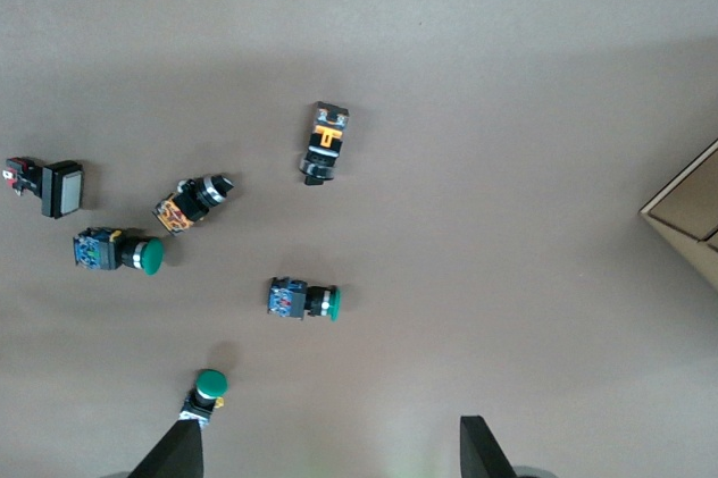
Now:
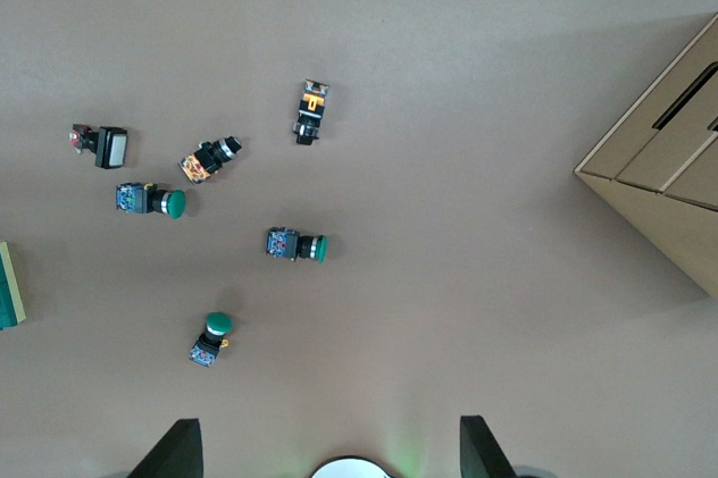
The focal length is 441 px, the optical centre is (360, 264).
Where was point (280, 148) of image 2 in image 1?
[282, 186]
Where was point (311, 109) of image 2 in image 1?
[325, 145]
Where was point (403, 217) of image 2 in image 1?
[432, 264]
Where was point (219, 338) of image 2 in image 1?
[212, 401]
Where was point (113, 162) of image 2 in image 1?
[65, 209]
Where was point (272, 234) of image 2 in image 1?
[274, 290]
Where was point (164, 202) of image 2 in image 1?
[136, 256]
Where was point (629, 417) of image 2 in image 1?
[660, 456]
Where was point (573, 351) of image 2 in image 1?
[609, 397]
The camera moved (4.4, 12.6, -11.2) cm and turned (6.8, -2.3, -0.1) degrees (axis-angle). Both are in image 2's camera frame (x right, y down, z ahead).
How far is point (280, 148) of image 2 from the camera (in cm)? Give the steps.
In image 1: (282, 186)
Lens distortion: small
With the camera's turn undone = (282, 186) rotated by (-6.8, 2.3, 0.1) degrees = (301, 239)
Disparity in y = 239 − 148 = 91 px
Pixels from centre = 239 − 264 = -25 px
Depth = (focal length × move down − pixels from centre × move ahead) ÷ disparity = (441 × 12.6 − (-25) × (-11.2)) ÷ 91 = (5556.6 − 280) ÷ 91 = 5276.6 ÷ 91 = 58.0 cm
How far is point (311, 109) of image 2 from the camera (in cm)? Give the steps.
In image 1: (325, 145)
Lens distortion: small
With the camera's turn undone = (325, 145) rotated by (-6.8, 2.3, 0.1) degrees = (344, 200)
Disparity in y = 200 − 109 = 91 px
Pixels from centre = 200 − 264 = -64 px
Depth = (focal length × move down − pixels from centre × move ahead) ÷ disparity = (441 × 12.6 − (-64) × (-11.2)) ÷ 91 = (5556.6 − 716.8) ÷ 91 = 4839.8 ÷ 91 = 53.2 cm
